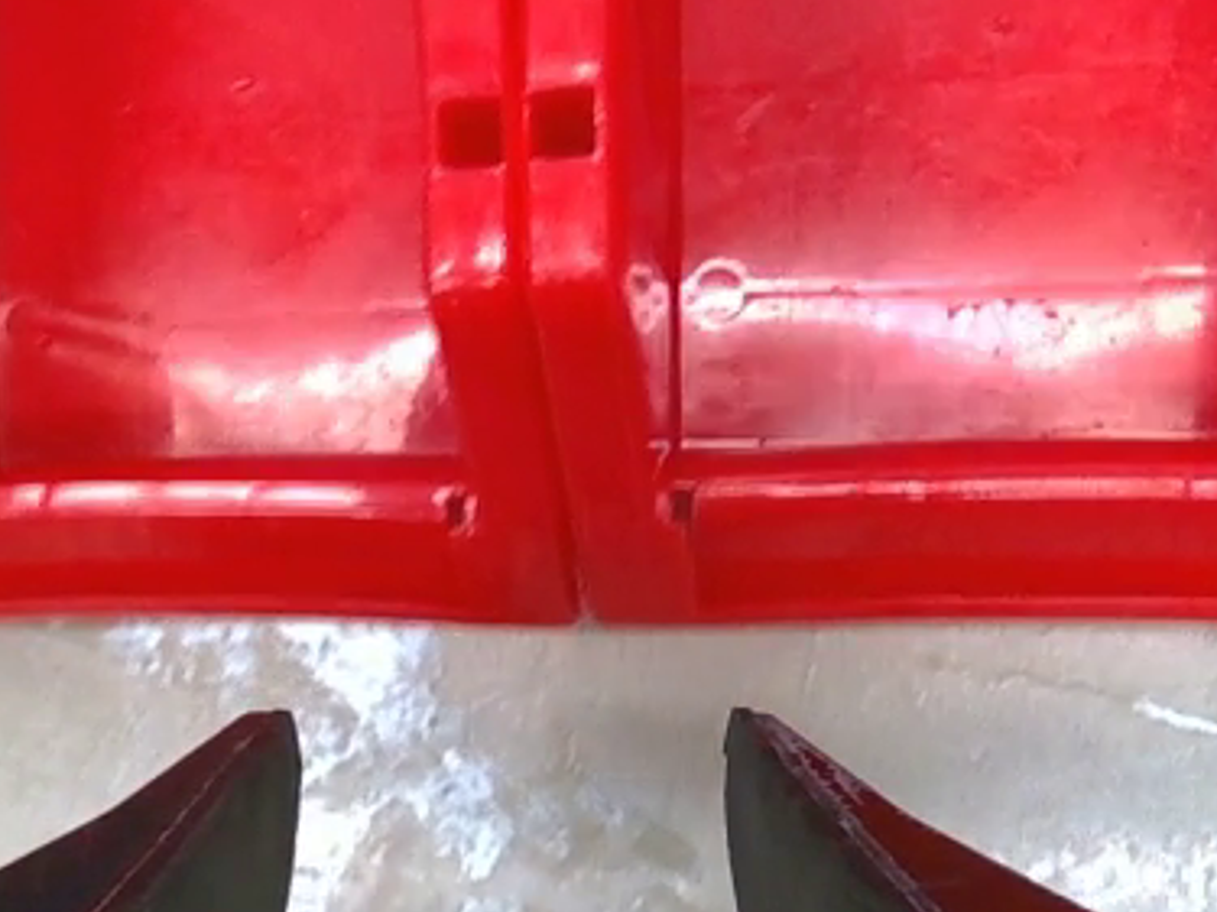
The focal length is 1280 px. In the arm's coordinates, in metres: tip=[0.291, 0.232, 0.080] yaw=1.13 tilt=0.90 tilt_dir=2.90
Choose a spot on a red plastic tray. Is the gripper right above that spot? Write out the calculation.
Red plastic tray: at (498, 206)
Spot straight below the gripper: (603, 698)
Error right in the image ≈ 0.004 m
Error up in the image ≈ 0.057 m
Image right, in the arm's axes = (cos(yaw), sin(yaw)) = (cos(1.13), sin(1.13)) = (0.427, 0.904)
Image up, in the arm's axes = (-sin(yaw), cos(yaw)) = (-0.904, 0.427)
Move = error right · image right + error up · image up = 0.004 · (0.427, 0.904) + 0.057 · (-0.904, 0.427) = (-0.050, 0.028) m
Target = tip + move = (0.291, 0.232) + (-0.050, 0.028) = (0.241, 0.260) m
Length of the move = √((-0.050)² + 0.028²) = 0.057 m
Lined up (within 0.02 m)? 0.057 ≥ 0.02, so no
